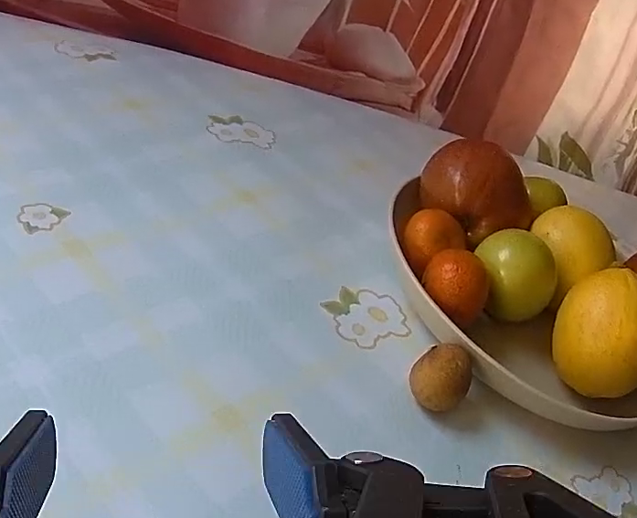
Looking at the spot at pixel (636, 213) and the spot at pixel (32, 57), the camera sits closer to the spot at pixel (32, 57).
The estimated depth of the spot at pixel (150, 308) from the camera is 28.2cm.
Comparing the spot at pixel (361, 213) with the spot at pixel (126, 395), the object at greater depth is the spot at pixel (361, 213).
The distance between the lens and the spot at pixel (594, 475) is 29.9cm.
